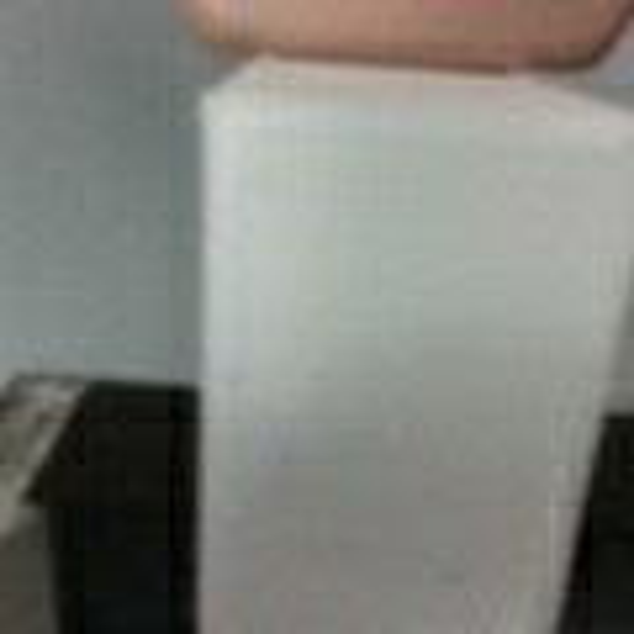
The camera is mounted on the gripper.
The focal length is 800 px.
how far away is the point at (2, 293) from the camera in this shot
(A) 2.9 cm (B) 25.7 cm (C) 6.0 cm (D) 12.4 cm
(B)

Give me the direct distance from the point at (92, 171) to the point at (171, 66).
(A) 3.9 cm (B) 7.3 cm (C) 2.1 cm
(A)

the depth at the point at (171, 66)?
(A) 23.4 cm (B) 96.9 cm (C) 47.6 cm (D) 11.5 cm
(A)

How far is the point at (150, 245) from where the picture was taken?
(A) 51.2 cm (B) 25.2 cm (C) 104.0 cm
(B)

Report the depth value at the point at (155, 50).
(A) 23.3 cm (B) 43.9 cm
(A)

From the camera, how far is the point at (23, 176)?
(A) 24.1 cm (B) 11.3 cm
(A)

How far are the point at (23, 176) and the point at (150, 245) from each other?
(A) 6.8 cm (B) 11.4 cm (C) 4.1 cm (D) 2.4 cm
(C)

What's the z-distance of the point at (92, 97) from the camera?
(A) 23.4 cm (B) 37.9 cm (C) 61.3 cm
(A)

